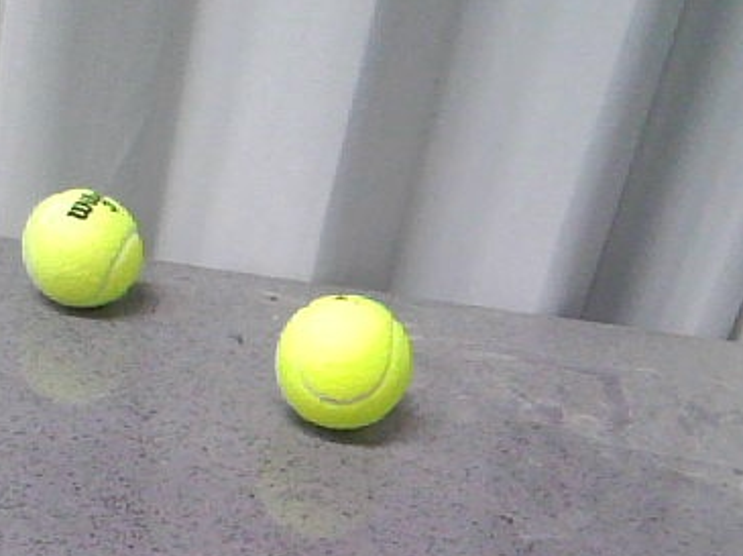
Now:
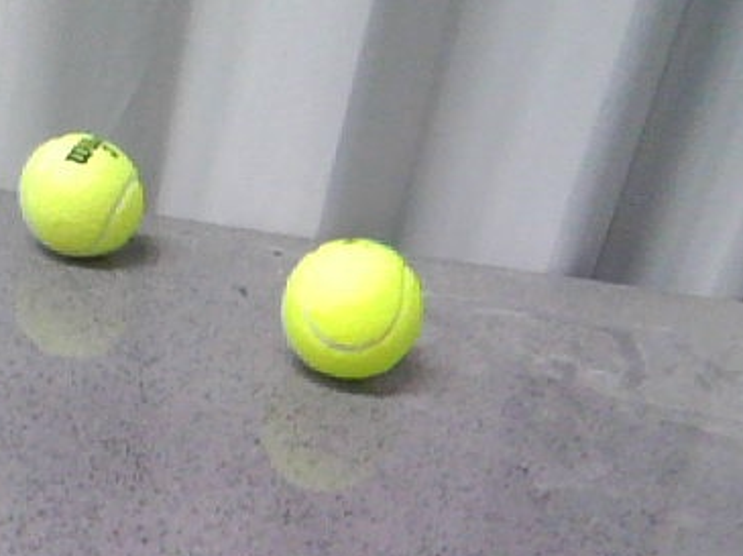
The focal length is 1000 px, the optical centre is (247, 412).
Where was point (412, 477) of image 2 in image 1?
[400, 530]
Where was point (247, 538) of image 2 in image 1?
out of view
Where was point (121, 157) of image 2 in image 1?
[120, 211]
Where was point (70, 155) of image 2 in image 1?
[71, 211]
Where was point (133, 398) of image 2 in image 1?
[132, 453]
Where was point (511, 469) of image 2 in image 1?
[497, 520]
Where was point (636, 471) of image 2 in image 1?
[617, 519]
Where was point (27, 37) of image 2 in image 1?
[29, 92]
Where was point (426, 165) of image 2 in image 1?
[417, 210]
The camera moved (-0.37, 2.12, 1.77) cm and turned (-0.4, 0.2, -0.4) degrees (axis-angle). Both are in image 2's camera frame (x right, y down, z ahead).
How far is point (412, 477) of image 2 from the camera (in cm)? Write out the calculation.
Match in image 1: (400, 530)
Lens distortion: small
With the camera's turn undone = (400, 530) rotated by (0.4, -0.2, 0.4) degrees = (396, 524)
Shift in y = 524 − 477 = 47 px
Pixels from centre = 524 − 412 = 112 px
Depth = (focal length × move down − pixels from centre × move ahead) ÷ shift = (1000 × 2.12 − 112 × 1.77) ÷ 47 = (2120 − 198.24) ÷ 47 = 1921.76 ÷ 47 = 40.9 cm
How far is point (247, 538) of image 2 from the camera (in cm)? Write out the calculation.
Match in image 1: out of view, so can't triangulate
Estimated depth ≈ 35.7 cm
